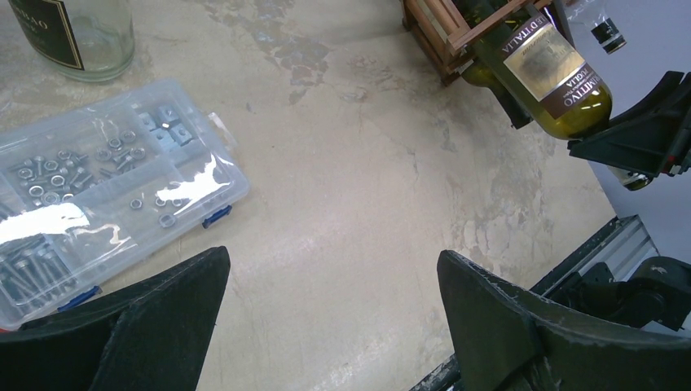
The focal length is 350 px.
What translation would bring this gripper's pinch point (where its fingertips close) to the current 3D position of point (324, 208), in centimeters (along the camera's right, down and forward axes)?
(-2.2, -1.0, 26.5)

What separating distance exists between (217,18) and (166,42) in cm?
7.3

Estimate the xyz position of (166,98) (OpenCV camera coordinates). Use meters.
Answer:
(-0.174, -0.094, 0.332)

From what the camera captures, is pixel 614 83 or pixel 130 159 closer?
pixel 130 159

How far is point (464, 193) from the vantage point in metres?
0.524

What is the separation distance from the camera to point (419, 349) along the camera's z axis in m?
0.413

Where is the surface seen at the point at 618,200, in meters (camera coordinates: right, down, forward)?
(0.566, 0.008, 0.732)

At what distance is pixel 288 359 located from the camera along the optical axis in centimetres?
34.6

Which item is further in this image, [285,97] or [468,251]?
[468,251]

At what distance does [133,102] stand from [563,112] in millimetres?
434

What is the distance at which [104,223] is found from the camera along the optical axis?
0.920 feet

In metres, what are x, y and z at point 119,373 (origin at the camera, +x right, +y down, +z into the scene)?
(-0.051, 0.039, 0.077)

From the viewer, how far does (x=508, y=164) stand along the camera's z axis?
0.593m

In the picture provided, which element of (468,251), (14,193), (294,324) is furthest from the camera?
(468,251)

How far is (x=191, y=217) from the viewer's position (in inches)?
12.10

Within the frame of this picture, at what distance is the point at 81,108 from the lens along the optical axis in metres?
0.311

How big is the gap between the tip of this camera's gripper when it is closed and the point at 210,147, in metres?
0.238

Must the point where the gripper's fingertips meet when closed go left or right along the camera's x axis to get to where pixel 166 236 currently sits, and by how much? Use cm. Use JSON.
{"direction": "left", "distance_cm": 14.8}

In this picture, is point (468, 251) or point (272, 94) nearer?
point (272, 94)

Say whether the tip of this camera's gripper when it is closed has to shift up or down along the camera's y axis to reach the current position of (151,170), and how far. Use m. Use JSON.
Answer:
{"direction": "up", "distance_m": 0.047}

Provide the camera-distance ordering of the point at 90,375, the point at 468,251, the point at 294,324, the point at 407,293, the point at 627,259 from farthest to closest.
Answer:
the point at 627,259 → the point at 468,251 → the point at 407,293 → the point at 294,324 → the point at 90,375

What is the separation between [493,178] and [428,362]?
0.997 feet

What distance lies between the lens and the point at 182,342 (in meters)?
0.106

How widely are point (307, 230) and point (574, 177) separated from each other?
55.8 centimetres

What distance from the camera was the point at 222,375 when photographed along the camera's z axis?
31.7 centimetres

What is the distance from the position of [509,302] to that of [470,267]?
28 millimetres

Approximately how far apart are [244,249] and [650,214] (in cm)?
79.5
